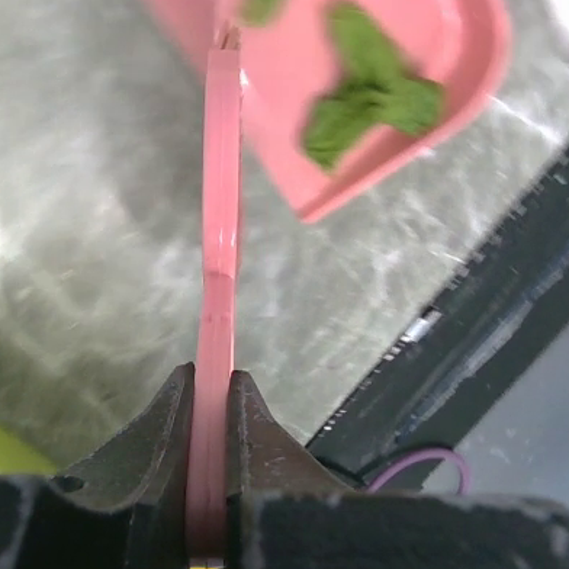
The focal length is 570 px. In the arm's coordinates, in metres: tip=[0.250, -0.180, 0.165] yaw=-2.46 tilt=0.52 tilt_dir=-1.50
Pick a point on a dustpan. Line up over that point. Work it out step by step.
Dustpan: pixel (440, 10)
Where the gripper would land: (132, 218)
Offset right in the image ≈ 0.155 m
Offset up in the image ≈ 0.094 m
Image right, in the arm's axes = (cos(yaw), sin(yaw)) = (cos(-2.46), sin(-2.46)) = (-0.777, -0.630)
Image up, in the arm's axes = (-sin(yaw), cos(yaw)) = (0.630, -0.777)
Move = offset right * image right + offset up * image up = 0.155 * (-0.777, -0.630) + 0.094 * (0.630, -0.777) = (-0.061, -0.171) m
New position = tip + move = (0.250, -0.180) + (-0.061, -0.171) = (0.189, -0.351) m
Distance to move = sqrt((-0.061)^2 + (-0.171)^2) = 0.182 m
Lined up already (within 0.02 m)? 0.182 >= 0.02, so no
